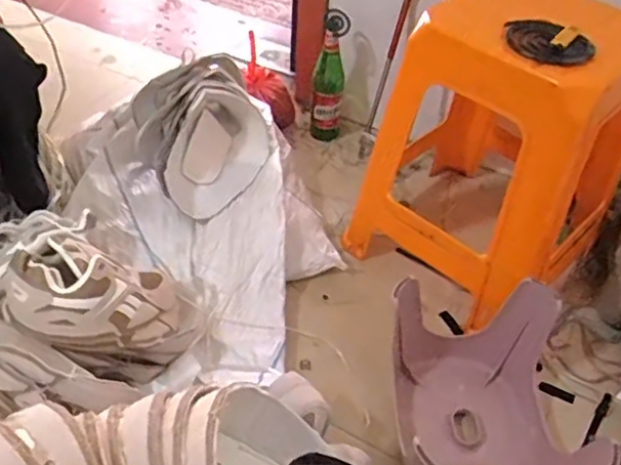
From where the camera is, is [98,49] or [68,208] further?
[98,49]

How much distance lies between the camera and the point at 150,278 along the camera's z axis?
94.6 centimetres

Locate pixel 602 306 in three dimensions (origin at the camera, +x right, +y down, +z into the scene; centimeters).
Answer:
(56.7, 14.5, 117.6)

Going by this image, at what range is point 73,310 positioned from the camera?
0.764 m

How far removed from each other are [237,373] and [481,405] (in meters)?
0.389

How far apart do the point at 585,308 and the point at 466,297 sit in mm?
250

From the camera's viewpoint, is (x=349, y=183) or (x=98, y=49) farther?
(x=98, y=49)

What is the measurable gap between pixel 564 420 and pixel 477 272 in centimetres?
27.0

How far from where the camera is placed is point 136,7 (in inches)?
76.66

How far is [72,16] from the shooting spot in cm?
179.3

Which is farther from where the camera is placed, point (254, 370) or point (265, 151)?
point (265, 151)

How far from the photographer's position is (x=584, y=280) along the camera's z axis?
1191 millimetres

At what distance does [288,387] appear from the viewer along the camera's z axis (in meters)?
0.801

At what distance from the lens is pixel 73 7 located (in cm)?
178.8

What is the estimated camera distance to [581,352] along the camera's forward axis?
1074mm

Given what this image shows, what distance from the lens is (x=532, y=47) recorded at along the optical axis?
33.11 inches

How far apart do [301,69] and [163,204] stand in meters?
0.550

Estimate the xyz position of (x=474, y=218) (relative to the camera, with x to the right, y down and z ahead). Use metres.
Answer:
(0.373, -0.031, 1.371)

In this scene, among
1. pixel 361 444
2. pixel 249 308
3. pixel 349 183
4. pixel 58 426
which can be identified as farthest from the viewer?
pixel 349 183

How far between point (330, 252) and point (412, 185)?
375 mm

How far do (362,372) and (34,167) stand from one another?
2.257ft

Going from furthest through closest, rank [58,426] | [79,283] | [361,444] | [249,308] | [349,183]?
[349,183]
[249,308]
[361,444]
[79,283]
[58,426]

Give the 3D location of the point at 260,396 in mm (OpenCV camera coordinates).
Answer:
(-54, 178, 655)
